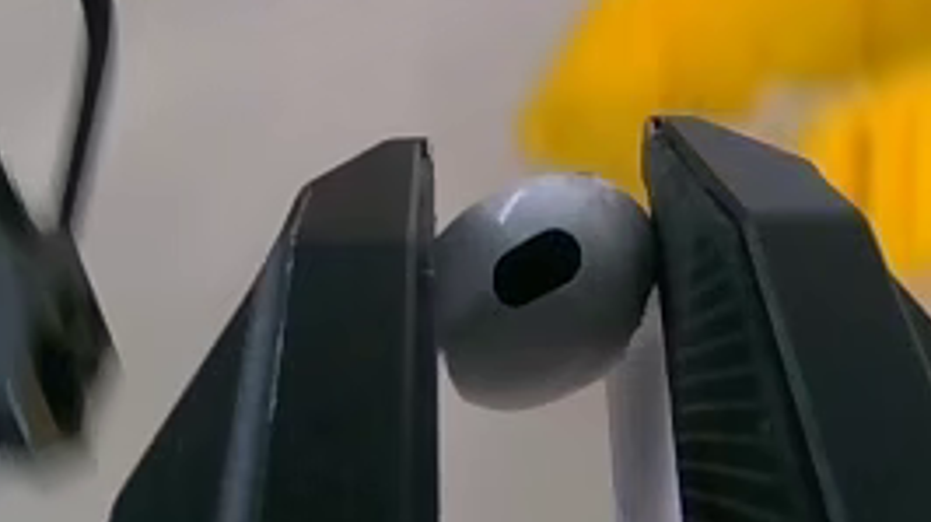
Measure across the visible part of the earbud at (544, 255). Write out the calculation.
Actual size ≈ 1.6 cm
Edge pixels: (544, 176), (544, 401)
Size in pixels = 401 - 176 = 225 px
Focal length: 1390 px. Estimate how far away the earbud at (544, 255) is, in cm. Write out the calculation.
Depth = focal length · actual size / size in pixels = 1390 · 1.6 / 225 = 9.9 cm
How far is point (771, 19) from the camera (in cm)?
48.3
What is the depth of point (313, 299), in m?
0.07
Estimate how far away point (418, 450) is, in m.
0.06
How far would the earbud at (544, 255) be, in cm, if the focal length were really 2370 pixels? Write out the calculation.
Depth = focal length · actual size / size in pixels = 2370 · 1.6 / 225 = 16.9 cm
